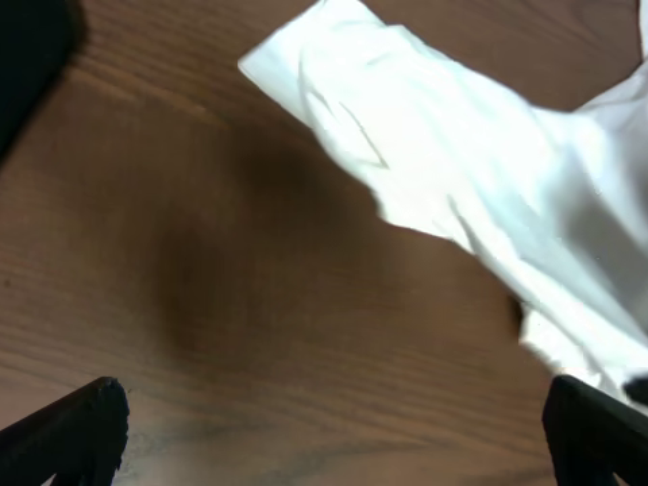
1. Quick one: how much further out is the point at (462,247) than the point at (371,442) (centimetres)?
about 5.4 cm
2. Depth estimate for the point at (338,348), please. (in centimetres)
about 28.5 cm
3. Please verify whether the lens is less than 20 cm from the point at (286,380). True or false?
false
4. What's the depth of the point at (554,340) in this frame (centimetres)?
about 32.2 cm
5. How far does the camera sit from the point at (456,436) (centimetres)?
about 29.1 cm
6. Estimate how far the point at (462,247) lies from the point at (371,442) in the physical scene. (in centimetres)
about 15.3 cm
